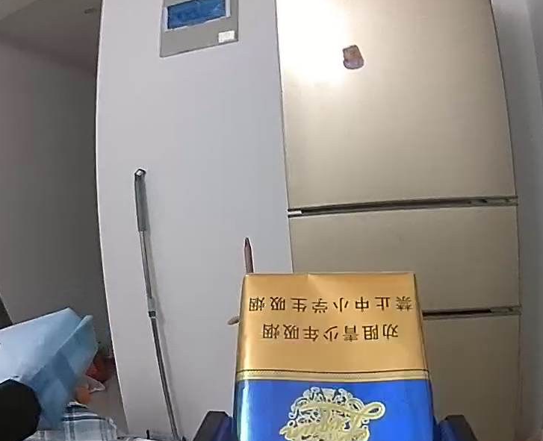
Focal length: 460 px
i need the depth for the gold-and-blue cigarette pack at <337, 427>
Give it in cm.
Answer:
10.3
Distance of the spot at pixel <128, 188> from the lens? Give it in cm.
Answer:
178.7
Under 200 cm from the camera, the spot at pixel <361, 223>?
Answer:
yes
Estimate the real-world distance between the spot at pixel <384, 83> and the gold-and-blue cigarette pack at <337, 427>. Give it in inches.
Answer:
39.4
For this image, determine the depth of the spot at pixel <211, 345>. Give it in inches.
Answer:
66.1
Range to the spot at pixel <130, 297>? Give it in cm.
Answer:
178.0
